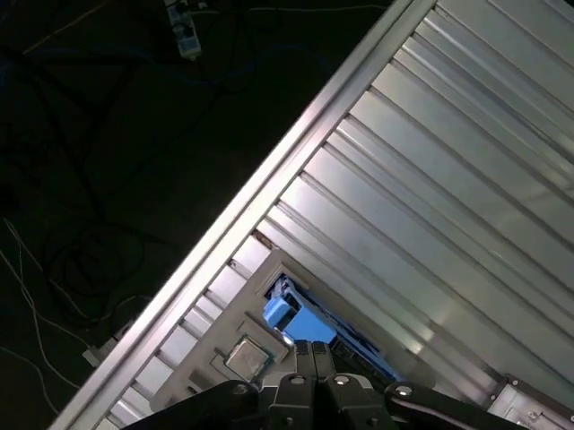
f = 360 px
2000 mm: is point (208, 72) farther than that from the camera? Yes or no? no
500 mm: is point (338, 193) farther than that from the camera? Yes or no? no
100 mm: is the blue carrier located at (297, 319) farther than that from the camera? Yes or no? yes
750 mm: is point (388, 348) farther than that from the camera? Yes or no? no
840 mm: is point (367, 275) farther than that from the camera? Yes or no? no
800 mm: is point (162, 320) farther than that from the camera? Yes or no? no
